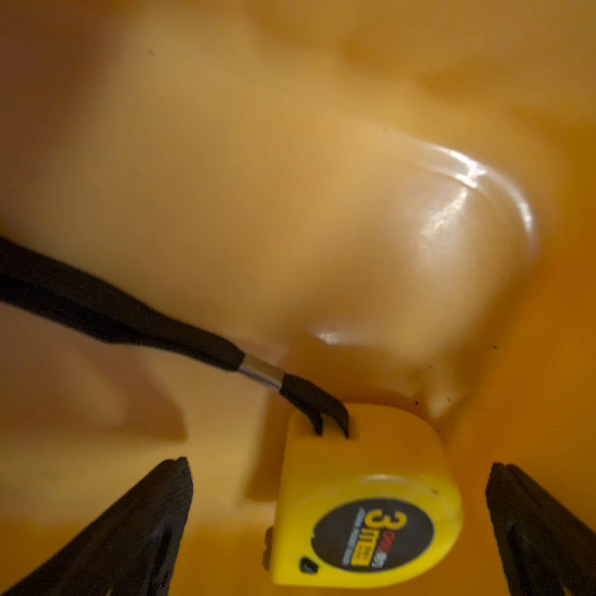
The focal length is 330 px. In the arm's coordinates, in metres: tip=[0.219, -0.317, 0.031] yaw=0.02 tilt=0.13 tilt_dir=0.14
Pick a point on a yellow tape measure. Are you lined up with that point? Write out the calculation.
Yellow tape measure: pixel (368, 518)
Going straight down, the gripper lands at: (344, 481)
Offset right in the picture ≈ 0.005 m
Offset up in the picture ≈ -0.004 m
Picture right, in the arm's axes = (cos(yaw), sin(yaw)) = (cos(0.02), sin(0.02)) = (1.000, 0.020)
Picture up, in the arm's axes = (-sin(yaw), cos(yaw)) = (-0.020, 1.000)
Move = offset right * picture right + offset up * picture up = 0.005 * (1.000, 0.020) + (-0.004) * (-0.020, 1.000) = (0.005, -0.004) m
Target = tip + move = (0.219, -0.317) + (0.005, -0.004) = (0.224, -0.321) m
Length of the move = sqrt(0.005^2 + (-0.004)^2) = 0.006 m
Lined up (within 0.02 m)? 0.006 < 0.02, so yes
